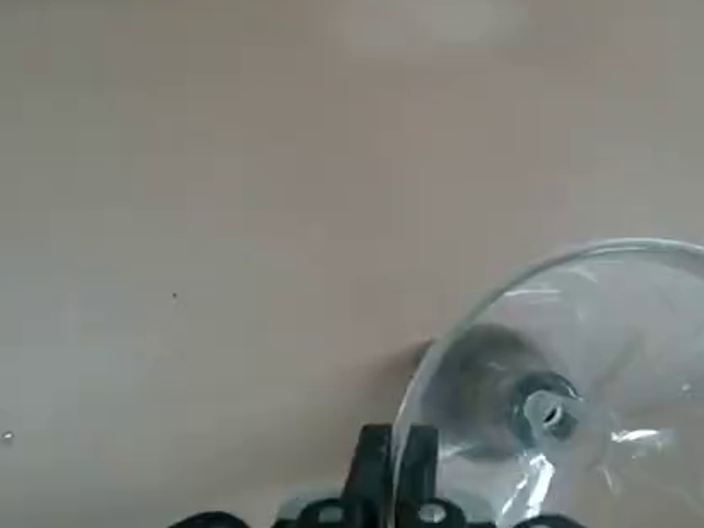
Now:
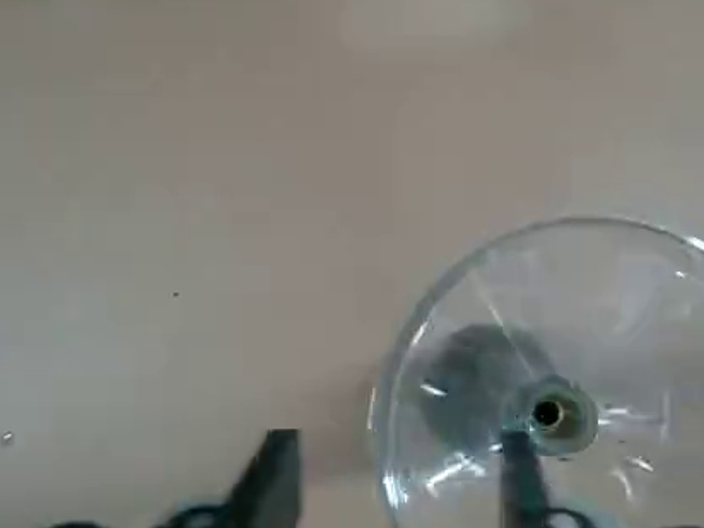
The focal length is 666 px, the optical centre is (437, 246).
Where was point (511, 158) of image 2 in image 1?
[507, 161]
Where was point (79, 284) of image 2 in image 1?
[79, 285]
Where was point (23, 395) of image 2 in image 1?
[23, 395]
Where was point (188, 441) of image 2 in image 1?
[187, 441]
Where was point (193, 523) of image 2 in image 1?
on the gripper
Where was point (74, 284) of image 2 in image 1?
[74, 285]
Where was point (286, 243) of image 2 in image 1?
[284, 245]
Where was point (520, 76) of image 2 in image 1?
[515, 80]
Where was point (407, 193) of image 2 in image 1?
[404, 196]
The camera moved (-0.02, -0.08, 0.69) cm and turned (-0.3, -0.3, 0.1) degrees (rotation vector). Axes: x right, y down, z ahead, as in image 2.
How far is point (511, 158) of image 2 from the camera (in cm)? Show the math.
Match in image 1: (507, 161)
Lens distortion: small
Without the rotation = (507, 161) rotated by (0.3, 0.3, -0.1) degrees = (510, 157)
Disparity in x = 510 - 511 = -1 px, too small to triangulate
Depth: about 56.4 cm
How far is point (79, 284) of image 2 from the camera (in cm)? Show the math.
Match in image 1: (79, 285)
Lens distortion: small
Without the rotation = (79, 285) rotated by (0.3, 0.3, -0.1) degrees = (84, 282)
Disparity in x = 84 - 79 = 5 px, too small to triangulate
Depth: about 52.8 cm
